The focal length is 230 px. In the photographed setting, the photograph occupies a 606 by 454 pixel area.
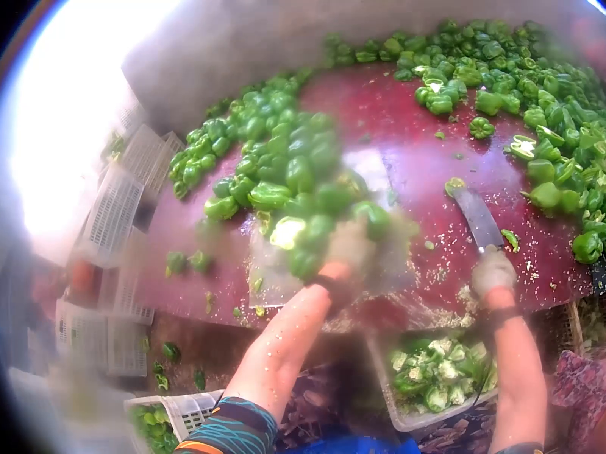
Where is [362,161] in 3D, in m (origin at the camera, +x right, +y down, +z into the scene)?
(0.158, -0.183, 0.611)

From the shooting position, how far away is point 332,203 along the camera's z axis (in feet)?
1.68

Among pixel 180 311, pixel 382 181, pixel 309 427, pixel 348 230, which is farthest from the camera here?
pixel 180 311

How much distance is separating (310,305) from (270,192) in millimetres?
373

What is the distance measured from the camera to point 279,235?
57.0 cm

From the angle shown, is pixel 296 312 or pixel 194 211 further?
pixel 194 211

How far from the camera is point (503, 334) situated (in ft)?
0.71

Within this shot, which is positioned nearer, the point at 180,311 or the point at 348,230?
the point at 348,230

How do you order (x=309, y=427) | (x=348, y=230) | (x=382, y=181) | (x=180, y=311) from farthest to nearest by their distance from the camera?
(x=180, y=311) > (x=382, y=181) > (x=348, y=230) > (x=309, y=427)

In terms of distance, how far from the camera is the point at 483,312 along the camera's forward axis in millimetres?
354

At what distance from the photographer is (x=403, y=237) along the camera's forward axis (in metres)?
0.49

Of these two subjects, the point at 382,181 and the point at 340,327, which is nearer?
the point at 340,327

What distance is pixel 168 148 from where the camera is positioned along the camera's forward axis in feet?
4.10

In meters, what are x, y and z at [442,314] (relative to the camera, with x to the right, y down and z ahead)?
(0.282, 0.178, 0.392)

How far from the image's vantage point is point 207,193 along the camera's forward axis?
821mm

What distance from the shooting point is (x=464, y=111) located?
584 mm

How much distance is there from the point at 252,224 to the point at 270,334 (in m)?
0.42

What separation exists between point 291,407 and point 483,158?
74.4 cm

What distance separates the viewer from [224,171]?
32.77 inches

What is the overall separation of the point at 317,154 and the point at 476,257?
47.1 cm

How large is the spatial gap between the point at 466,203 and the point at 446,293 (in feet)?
0.73

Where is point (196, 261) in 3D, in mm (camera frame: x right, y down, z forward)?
(-321, 97, 641)

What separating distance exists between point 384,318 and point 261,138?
740 millimetres
